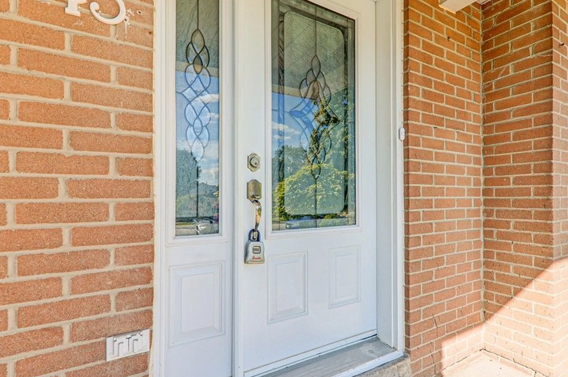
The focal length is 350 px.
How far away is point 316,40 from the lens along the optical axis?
6.77ft

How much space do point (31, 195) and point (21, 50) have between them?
1.48 ft

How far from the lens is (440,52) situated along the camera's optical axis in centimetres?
225

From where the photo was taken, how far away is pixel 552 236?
2049mm

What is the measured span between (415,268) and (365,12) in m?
1.62

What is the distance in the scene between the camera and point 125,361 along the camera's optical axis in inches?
51.4

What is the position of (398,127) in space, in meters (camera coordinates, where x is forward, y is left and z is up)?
(2.07, -0.70, 0.37)

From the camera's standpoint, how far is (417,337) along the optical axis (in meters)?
2.06

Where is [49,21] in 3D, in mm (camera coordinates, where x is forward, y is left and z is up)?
(1229, 742, 534)

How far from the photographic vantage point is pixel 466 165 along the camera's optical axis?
2.36 m

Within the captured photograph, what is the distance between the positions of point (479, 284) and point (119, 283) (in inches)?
92.9

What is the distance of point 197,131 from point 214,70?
31 cm

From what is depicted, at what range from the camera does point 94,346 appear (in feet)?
4.12

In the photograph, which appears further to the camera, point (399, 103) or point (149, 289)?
point (399, 103)

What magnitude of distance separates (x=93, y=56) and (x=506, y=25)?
2565mm

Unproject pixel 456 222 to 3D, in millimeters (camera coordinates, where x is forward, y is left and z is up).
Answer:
(2291, -1202, -237)

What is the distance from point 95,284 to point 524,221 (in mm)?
2458

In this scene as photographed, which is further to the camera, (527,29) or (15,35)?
(527,29)

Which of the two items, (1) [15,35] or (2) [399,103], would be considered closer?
(1) [15,35]

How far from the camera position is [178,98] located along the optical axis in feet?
5.42

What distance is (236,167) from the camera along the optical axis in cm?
170
